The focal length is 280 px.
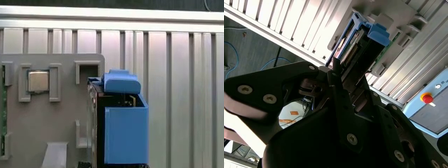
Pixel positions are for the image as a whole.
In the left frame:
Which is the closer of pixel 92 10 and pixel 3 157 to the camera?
pixel 3 157

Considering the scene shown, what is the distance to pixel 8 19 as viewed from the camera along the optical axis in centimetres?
43.9

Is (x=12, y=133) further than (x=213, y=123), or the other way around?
(x=213, y=123)

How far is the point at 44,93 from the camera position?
443mm

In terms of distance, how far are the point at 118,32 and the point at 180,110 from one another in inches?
6.59

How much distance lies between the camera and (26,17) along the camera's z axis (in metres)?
0.445

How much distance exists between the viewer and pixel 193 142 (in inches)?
19.24

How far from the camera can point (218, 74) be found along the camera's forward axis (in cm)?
48.9

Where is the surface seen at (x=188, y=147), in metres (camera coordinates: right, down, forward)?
(0.127, 0.104, 0.488)

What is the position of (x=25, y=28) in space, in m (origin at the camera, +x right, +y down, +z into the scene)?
(-0.141, -0.090, 0.442)

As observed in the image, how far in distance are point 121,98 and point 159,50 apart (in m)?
0.356

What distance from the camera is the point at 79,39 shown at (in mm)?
454

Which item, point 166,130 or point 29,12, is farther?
point 166,130

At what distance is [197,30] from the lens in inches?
18.93

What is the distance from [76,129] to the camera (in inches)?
17.49

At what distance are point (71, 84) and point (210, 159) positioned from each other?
267mm

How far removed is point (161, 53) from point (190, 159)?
18.3cm
